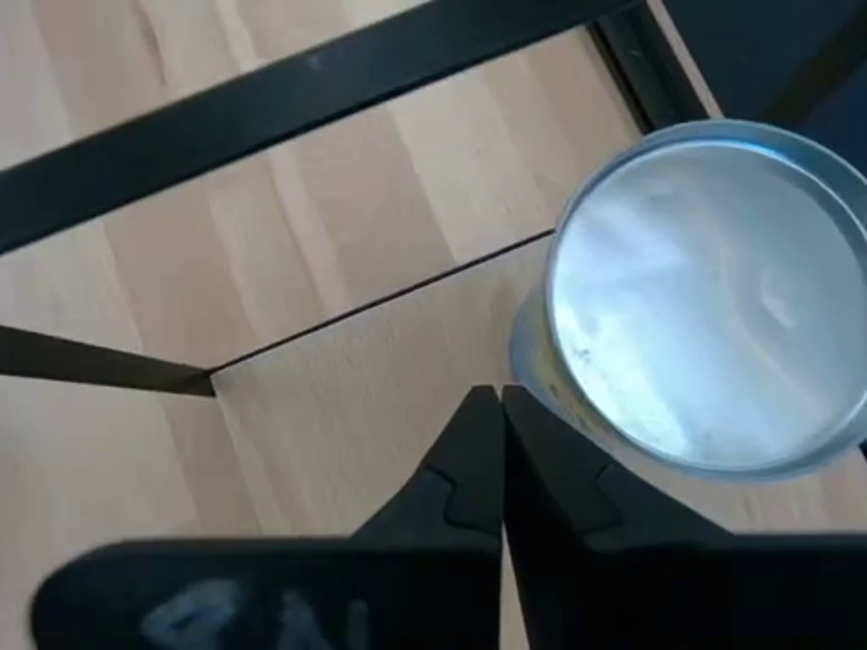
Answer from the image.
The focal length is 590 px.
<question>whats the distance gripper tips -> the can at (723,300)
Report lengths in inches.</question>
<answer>2.0 inches.</answer>
